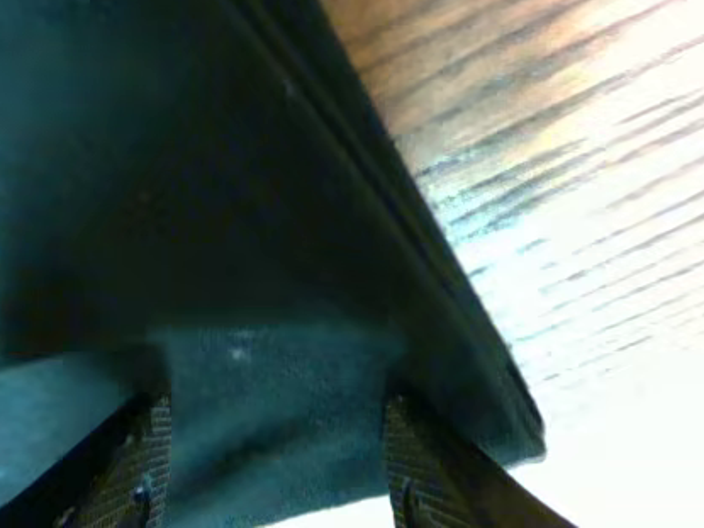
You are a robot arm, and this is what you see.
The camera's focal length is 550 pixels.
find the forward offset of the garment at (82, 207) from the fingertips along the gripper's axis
about 6 mm
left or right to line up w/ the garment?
left
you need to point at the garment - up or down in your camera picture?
up
